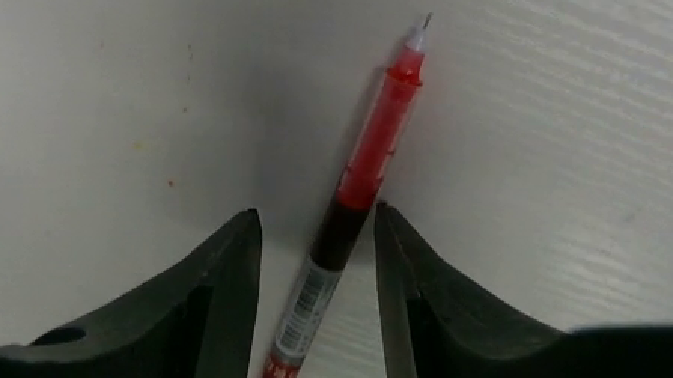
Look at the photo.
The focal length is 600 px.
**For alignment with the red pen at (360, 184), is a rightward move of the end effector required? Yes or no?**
Yes.

